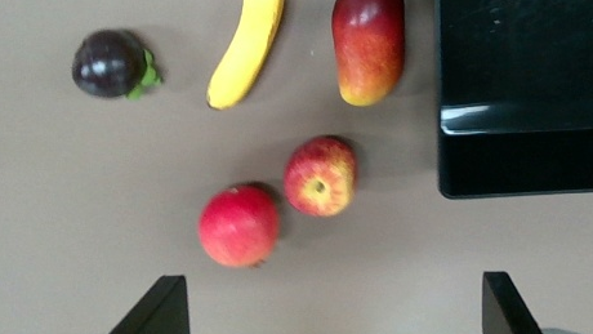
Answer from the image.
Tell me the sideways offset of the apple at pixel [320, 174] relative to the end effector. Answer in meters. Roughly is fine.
Something like 0.04 m left.

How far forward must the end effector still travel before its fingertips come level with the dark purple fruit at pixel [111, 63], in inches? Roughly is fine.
I'd say 11 in.

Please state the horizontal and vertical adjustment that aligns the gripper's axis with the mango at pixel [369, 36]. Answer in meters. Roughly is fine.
The alignment correction needed for the mango at pixel [369, 36] in the gripper frame is 0.01 m right and 0.09 m up.

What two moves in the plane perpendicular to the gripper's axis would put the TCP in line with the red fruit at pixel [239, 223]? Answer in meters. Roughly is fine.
Move the gripper 0.11 m left and 0.09 m down.

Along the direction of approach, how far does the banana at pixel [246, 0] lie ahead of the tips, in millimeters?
Close to 271 mm.

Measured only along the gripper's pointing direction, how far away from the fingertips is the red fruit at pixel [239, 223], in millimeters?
Roughly 304 mm ahead of the tips.

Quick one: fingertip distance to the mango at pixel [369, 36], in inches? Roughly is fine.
11 in away.

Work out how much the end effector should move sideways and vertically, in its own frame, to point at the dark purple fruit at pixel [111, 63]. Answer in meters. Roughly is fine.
You'd move 0.21 m left and 0.07 m up.

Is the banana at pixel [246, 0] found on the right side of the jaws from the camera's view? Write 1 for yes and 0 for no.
0

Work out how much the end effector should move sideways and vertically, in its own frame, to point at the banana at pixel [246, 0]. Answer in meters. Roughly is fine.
In the tool frame, pointing the fingers straight at the banana at pixel [246, 0] calls for a shift of 0.09 m left and 0.12 m up.

